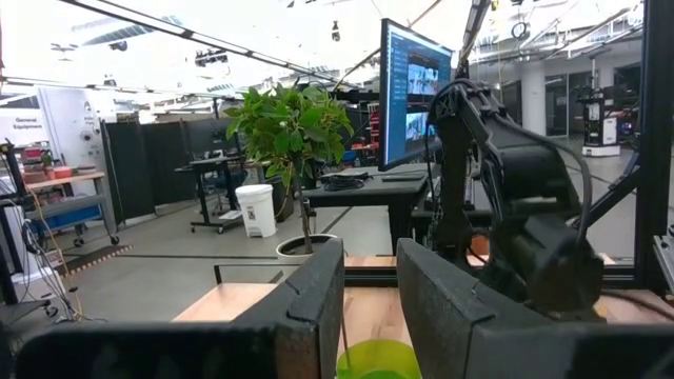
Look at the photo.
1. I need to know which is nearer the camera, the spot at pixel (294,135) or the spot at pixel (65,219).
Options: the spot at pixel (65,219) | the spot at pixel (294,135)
the spot at pixel (294,135)
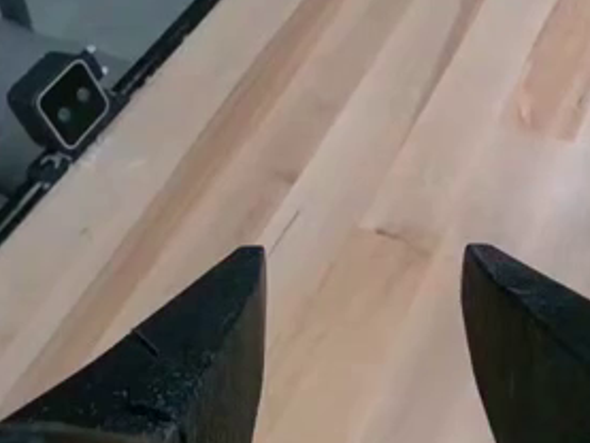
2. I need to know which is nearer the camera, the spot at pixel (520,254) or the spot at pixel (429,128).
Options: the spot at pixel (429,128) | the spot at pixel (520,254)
the spot at pixel (520,254)
